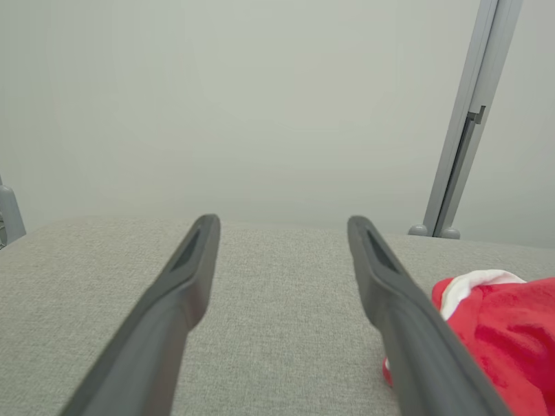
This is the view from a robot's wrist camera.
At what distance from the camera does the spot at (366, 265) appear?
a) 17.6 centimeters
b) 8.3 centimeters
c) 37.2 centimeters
b
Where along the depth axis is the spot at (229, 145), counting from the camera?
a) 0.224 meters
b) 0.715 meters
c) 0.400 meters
b
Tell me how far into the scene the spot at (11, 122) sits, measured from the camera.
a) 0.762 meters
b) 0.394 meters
a
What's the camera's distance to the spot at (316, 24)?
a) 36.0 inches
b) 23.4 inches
b
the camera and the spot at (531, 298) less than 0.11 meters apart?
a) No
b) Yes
a
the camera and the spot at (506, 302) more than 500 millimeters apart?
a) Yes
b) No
b
